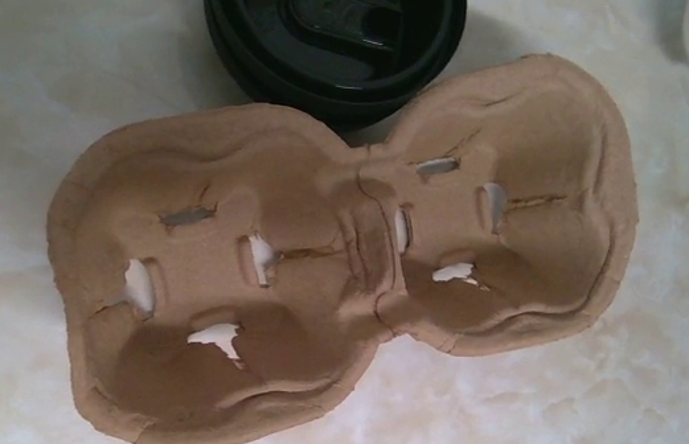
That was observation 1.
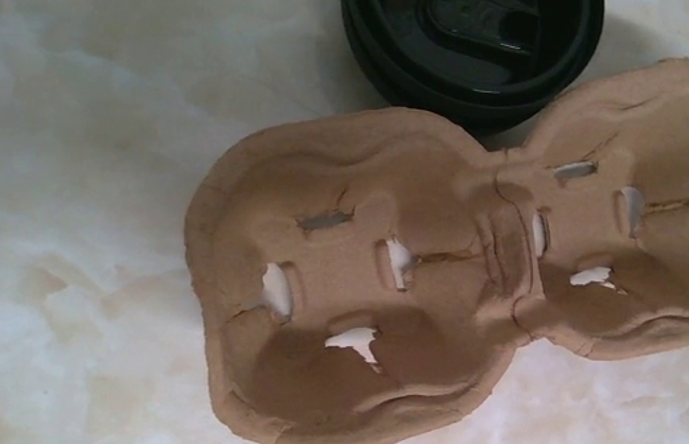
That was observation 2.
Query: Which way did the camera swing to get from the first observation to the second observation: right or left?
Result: left
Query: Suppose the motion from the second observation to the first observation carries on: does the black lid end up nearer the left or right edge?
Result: left
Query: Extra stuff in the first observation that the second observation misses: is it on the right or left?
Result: right
